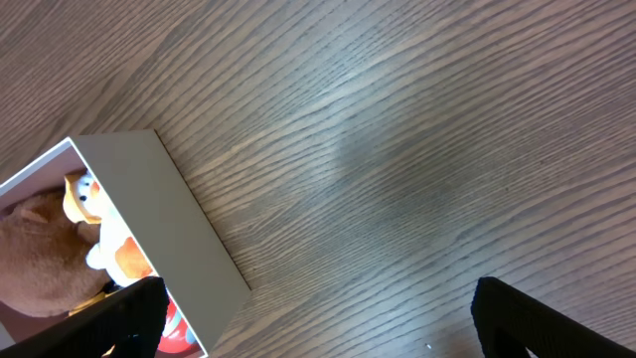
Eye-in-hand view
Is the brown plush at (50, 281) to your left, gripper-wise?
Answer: Yes
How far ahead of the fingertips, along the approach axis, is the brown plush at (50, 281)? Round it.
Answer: Roughly 6in
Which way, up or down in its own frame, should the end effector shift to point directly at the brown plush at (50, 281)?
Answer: Down
